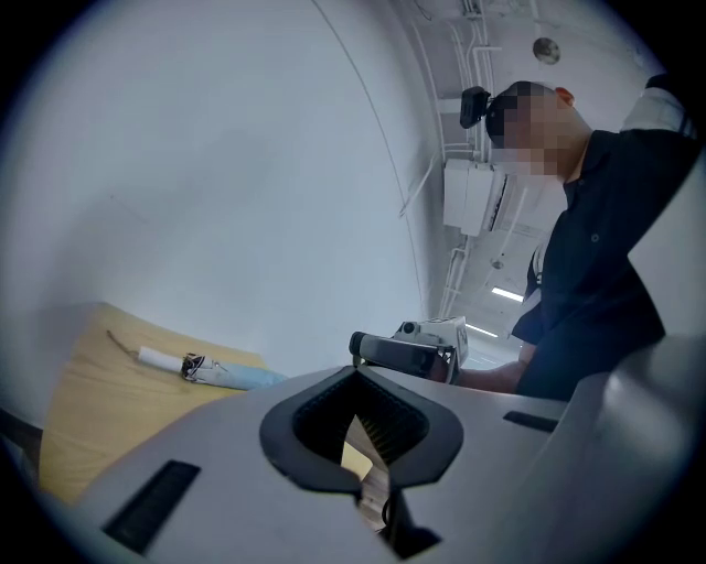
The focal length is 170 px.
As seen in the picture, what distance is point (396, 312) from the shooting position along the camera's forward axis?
81.49 inches

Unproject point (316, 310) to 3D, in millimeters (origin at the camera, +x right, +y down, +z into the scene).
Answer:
(-205, 156, 903)

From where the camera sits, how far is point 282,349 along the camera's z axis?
787 mm

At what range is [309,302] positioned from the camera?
850 millimetres

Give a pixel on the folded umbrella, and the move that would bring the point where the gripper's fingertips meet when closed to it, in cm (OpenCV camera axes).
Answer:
(210,372), offset (-35.6, 16.9, 19.2)

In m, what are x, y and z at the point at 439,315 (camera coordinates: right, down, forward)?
(2.833, 1.104, 5.057)

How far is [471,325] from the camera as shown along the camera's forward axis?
530.4cm

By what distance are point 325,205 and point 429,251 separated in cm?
234.9

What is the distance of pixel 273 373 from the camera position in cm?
45.8

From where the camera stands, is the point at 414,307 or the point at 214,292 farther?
the point at 414,307

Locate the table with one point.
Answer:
[99, 408]

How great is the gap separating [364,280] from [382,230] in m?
0.399

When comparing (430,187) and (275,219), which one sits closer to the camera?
(275,219)

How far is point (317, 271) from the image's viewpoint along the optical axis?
829 millimetres

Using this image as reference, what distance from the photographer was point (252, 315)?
0.609 meters

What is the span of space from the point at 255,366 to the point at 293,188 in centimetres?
71.1

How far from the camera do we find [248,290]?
571 mm

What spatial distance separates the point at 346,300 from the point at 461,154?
6.621 feet

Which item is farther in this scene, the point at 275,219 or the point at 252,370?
the point at 275,219
